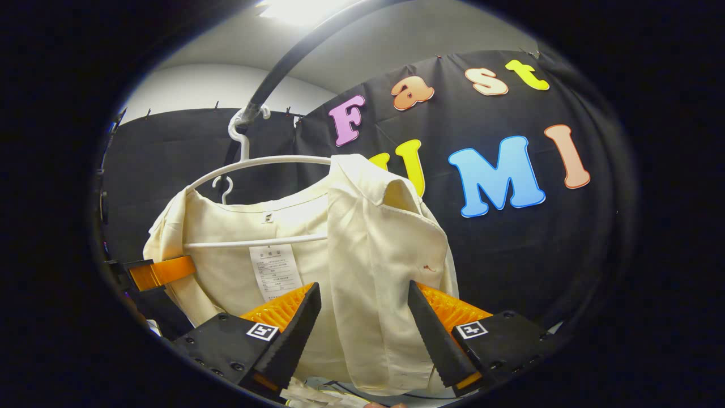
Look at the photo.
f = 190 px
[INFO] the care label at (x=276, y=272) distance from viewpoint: 17.9 cm.
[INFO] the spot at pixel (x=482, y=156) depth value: 55.3 cm.
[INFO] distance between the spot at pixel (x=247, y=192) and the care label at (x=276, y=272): 117.8 cm.
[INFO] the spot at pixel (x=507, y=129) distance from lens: 47.2 cm.
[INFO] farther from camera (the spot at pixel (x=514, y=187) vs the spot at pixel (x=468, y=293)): The spot at pixel (x=468, y=293).
